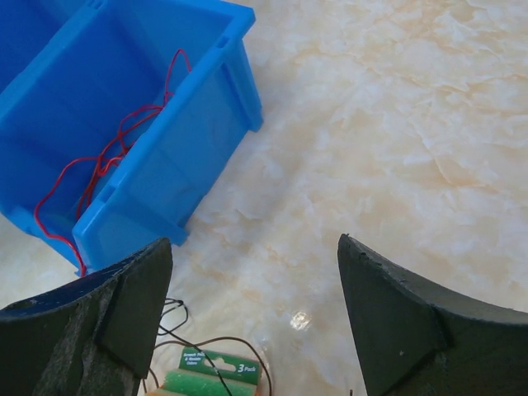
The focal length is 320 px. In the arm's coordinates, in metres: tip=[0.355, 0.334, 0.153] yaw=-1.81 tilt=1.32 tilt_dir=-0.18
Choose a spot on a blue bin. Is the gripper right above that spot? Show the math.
Blue bin: at (101, 66)
Where the gripper would land: (289, 293)
Error right in the picture: about -0.163 m
Error up in the picture: about 0.201 m
Picture right, in the arm's axes = (cos(yaw), sin(yaw)) = (cos(-1.81), sin(-1.81)) = (-0.237, -0.972)
Picture up, in the arm's axes = (-sin(yaw), cos(yaw)) = (0.972, -0.237)
Move = error right * picture right + error up * picture up = -0.163 * (-0.237, -0.972) + 0.201 * (0.972, -0.237) = (0.234, 0.111) m
Goal = tip + move = (0.355, 0.334) + (0.234, 0.111) = (0.589, 0.445) m
Length of the move = sqrt(0.234^2 + 0.111^2) = 0.259 m
Lined up (within 0.02 m)? 0.259 >= 0.02, so no
